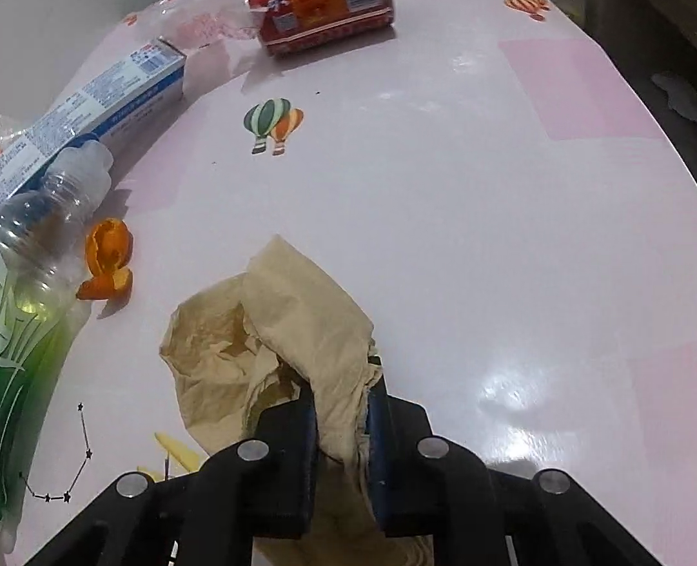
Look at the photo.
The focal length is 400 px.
How much more distant than the spot at pixel 652,298 is the spot at pixel 623,73, in m? Just the number. 0.657
How much more distant than the spot at pixel 282,274 is the spot at pixel 115,448, in m? Just the number. 0.025
How much more distant than the spot at pixel 159,517 is the spot at pixel 312,127, in m? Just the number. 0.141
Camera distance of the spot at pixel 605,108, in m? Just the number. 0.162
